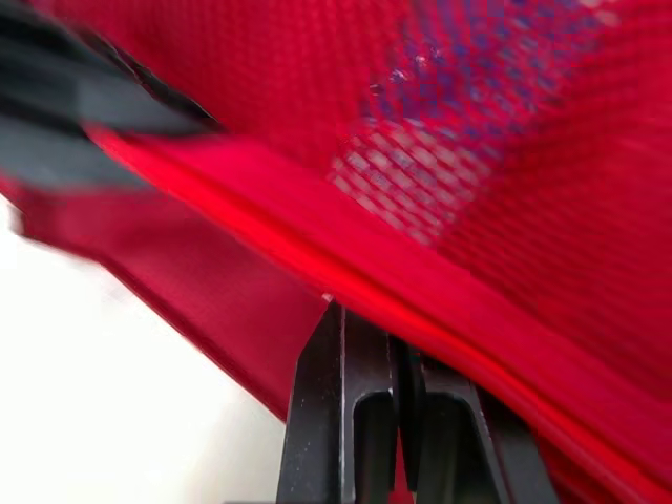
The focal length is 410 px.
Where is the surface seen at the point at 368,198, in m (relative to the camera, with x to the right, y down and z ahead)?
(0.006, -0.011, 0.089)

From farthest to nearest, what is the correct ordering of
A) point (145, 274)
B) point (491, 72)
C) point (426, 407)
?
point (145, 274) > point (491, 72) > point (426, 407)

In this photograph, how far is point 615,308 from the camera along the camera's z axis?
0.242ft

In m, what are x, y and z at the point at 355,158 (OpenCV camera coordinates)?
(0.004, -0.020, 0.090)

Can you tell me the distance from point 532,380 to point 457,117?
2.15 inches

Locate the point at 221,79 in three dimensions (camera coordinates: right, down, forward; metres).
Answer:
(-0.030, -0.043, 0.102)

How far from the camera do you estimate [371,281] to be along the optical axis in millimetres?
67

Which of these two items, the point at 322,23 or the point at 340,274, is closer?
the point at 340,274

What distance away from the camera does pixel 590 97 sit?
78 millimetres

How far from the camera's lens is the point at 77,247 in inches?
4.92

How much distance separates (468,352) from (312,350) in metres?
0.024

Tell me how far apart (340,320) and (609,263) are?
5.1 centimetres

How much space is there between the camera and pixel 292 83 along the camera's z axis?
0.323 feet

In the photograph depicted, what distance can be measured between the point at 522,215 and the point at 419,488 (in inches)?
2.13

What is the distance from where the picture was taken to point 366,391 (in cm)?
6.0

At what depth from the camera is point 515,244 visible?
82 mm

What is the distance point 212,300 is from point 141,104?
5.4 centimetres

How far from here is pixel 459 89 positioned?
87 millimetres

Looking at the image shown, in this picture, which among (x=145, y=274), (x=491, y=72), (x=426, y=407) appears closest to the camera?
(x=426, y=407)

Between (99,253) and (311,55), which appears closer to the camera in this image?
(311,55)

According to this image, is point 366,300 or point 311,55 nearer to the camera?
point 366,300

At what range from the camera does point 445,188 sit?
88 mm
